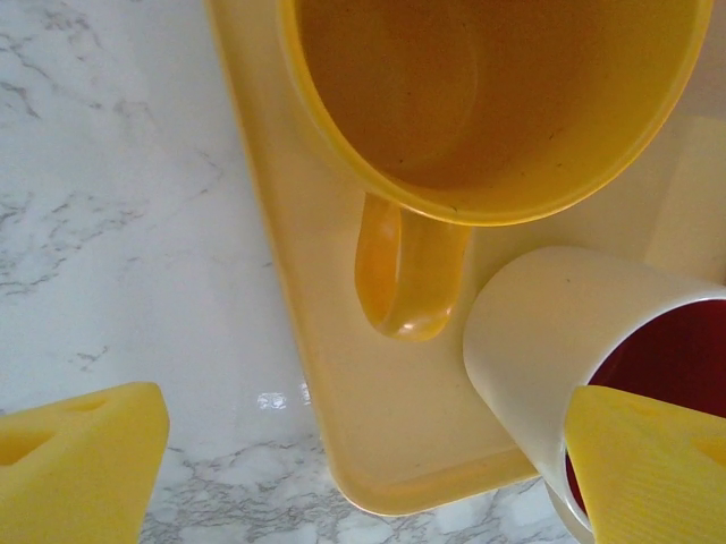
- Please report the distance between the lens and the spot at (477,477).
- approximately 0.215 meters
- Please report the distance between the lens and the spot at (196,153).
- approximately 0.168 meters
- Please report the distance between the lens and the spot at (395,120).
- approximately 0.166 meters
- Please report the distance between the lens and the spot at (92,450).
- approximately 0.072 meters
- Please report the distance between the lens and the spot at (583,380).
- approximately 0.122 meters
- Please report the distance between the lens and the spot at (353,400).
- approximately 0.198 meters
